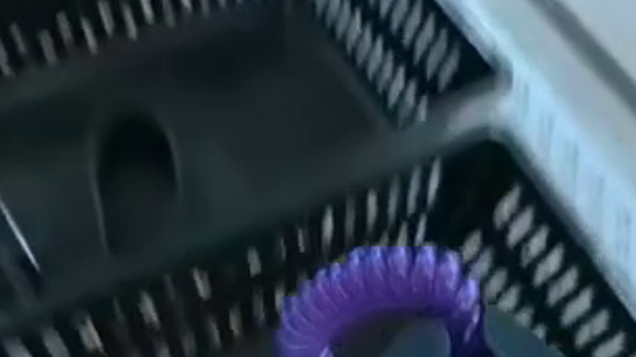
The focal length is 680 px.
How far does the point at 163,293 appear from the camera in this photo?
0.189m

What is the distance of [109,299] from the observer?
18.1cm

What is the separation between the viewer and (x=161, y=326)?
7.84 inches

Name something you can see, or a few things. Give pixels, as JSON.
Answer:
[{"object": "purple coiled band", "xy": [376, 305]}]

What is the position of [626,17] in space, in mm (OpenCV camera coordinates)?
(845, -442, 1811)

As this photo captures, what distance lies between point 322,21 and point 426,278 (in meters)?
0.191

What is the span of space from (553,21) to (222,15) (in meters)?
1.657

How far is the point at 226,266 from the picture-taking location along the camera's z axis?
0.192 metres

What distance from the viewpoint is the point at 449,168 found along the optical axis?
20.7 cm

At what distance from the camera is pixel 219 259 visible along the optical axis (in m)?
0.189

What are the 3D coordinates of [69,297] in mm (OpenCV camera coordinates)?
(-60, 30, 175)

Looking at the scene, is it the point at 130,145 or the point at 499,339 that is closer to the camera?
the point at 499,339

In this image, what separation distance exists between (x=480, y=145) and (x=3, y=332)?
0.448 ft

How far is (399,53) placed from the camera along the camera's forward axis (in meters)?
0.246

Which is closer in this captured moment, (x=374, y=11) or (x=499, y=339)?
(x=499, y=339)

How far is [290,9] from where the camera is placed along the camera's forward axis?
0.281 meters
